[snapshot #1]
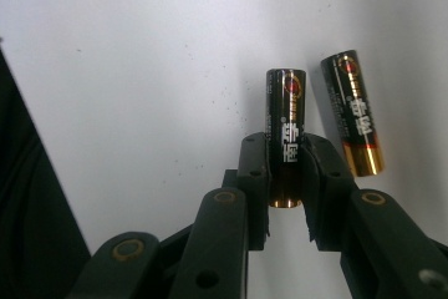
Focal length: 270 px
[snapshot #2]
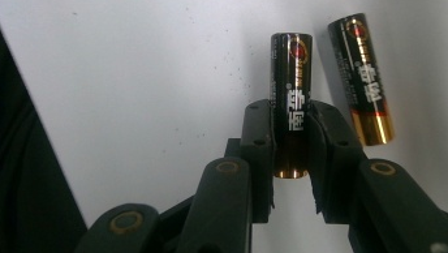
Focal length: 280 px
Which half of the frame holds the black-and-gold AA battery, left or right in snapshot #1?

Right.

